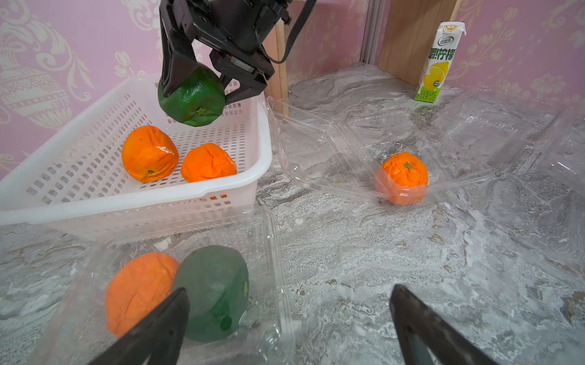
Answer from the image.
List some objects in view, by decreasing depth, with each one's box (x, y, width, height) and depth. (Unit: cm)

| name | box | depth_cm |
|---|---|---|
| lemon juice carton | [415, 21, 51, 82] | 43.5 |
| clear plastic container | [433, 87, 132, 85] | 40.5 |
| clear plastic container | [269, 106, 225, 99] | 36.4 |
| white plastic basket | [0, 75, 271, 163] | 25.5 |
| clear plastic container | [29, 208, 266, 156] | 20.0 |

